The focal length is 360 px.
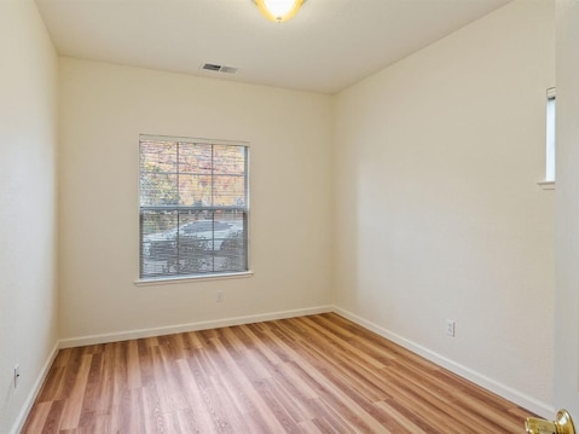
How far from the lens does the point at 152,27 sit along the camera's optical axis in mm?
2670

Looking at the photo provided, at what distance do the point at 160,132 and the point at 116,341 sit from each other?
2.09 metres

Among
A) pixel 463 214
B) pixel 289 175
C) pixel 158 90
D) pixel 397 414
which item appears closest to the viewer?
pixel 397 414

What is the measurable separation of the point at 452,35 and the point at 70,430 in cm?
375

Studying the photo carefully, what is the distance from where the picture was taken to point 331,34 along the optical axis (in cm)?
286

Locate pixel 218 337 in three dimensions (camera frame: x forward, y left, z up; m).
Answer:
(3.53, 0.71, -1.20)

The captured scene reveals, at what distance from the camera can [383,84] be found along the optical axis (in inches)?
142

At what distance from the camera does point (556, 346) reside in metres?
0.81

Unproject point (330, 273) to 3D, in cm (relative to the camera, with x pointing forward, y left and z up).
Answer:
(448, -50, -70)

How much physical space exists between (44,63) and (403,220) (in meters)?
3.22

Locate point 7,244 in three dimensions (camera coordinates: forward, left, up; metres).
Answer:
(1.80, 1.46, -0.14)

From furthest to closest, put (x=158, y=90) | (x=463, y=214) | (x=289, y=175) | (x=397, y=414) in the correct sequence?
(x=289, y=175), (x=158, y=90), (x=463, y=214), (x=397, y=414)

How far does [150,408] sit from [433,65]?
3330mm

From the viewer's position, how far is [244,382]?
8.59 feet

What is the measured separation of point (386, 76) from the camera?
140 inches

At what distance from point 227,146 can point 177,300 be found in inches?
68.0

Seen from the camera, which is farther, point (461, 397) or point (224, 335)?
point (224, 335)

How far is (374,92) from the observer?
3.74 metres

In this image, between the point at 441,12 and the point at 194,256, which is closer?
the point at 441,12

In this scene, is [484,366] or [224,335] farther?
[224,335]

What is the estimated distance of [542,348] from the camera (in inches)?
90.0

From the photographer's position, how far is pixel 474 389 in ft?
8.49

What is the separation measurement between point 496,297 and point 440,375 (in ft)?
2.46
